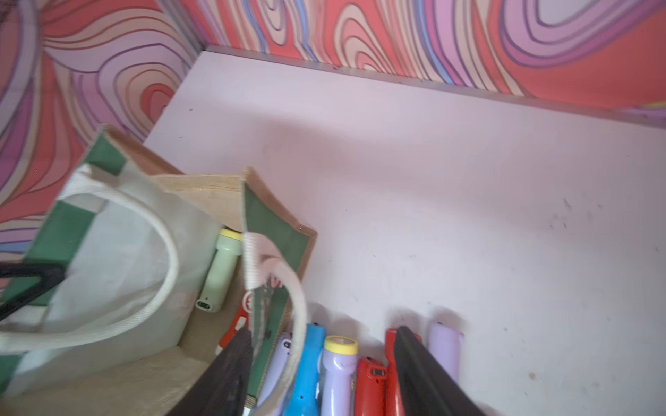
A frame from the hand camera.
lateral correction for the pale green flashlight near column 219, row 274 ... left
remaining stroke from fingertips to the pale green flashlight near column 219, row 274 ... 229mm
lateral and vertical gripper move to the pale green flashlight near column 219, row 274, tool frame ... 170mm left; 170mm down
